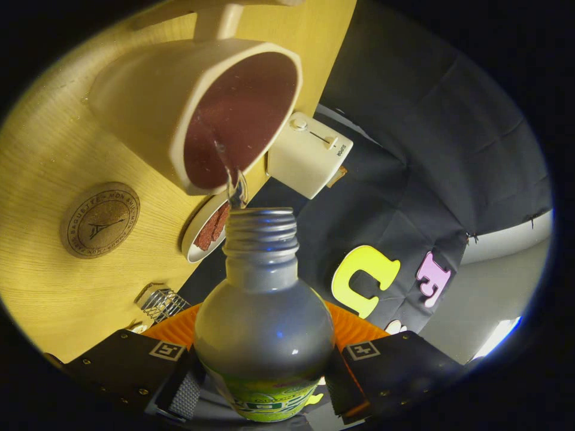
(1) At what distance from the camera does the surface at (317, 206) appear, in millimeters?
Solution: approx. 750 mm
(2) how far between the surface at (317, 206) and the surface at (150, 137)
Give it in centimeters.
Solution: approx. 72.1 cm
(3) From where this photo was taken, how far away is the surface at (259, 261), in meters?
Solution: approx. 0.075 m
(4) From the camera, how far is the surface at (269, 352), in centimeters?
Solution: approx. 5.8 cm
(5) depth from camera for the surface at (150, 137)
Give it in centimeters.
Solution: approx. 4.7 cm
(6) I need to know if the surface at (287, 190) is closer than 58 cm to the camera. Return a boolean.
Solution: false
